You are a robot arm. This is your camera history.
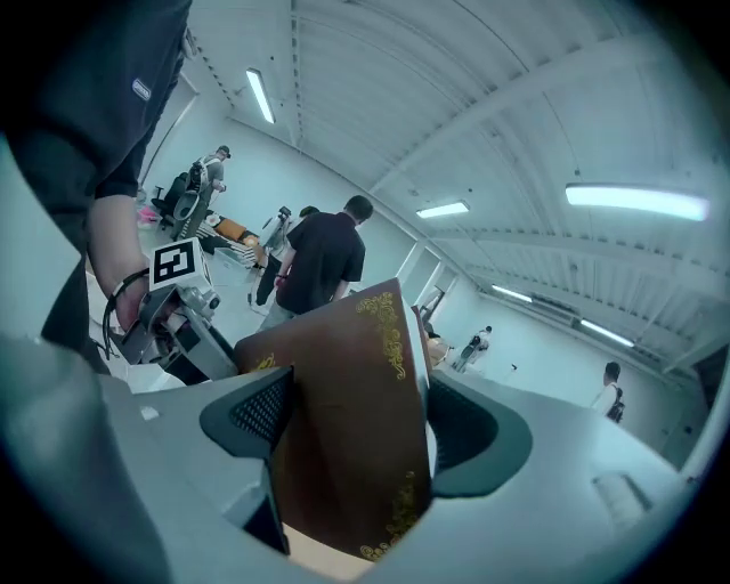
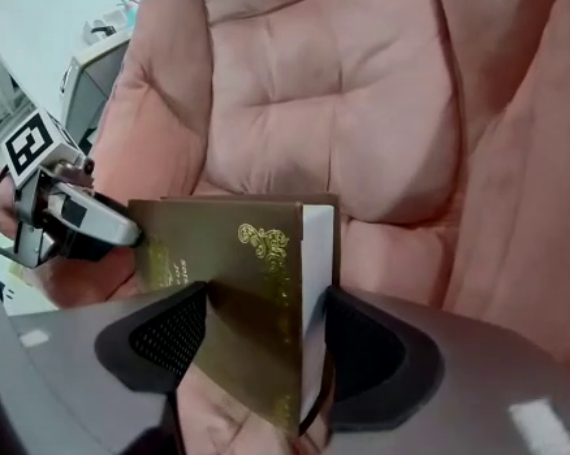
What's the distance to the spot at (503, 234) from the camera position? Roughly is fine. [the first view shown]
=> 2.2 m, roughly.
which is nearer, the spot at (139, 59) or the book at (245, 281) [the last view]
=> The book at (245, 281) sits closer.
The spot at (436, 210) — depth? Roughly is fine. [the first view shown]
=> Estimated at 2.4 m.
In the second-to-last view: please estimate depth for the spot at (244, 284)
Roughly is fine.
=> Roughly 2.5 m from the viewpoint.
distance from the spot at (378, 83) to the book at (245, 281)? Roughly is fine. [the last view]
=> Somewhere around 0.2 m.
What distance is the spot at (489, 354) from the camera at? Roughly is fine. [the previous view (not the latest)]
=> Close to 3.8 m.
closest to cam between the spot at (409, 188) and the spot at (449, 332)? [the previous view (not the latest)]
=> The spot at (409, 188) is the nearer one.
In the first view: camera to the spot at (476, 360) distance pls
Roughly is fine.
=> Around 4.1 m.
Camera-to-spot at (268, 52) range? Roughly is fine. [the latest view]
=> 0.2 m, roughly.
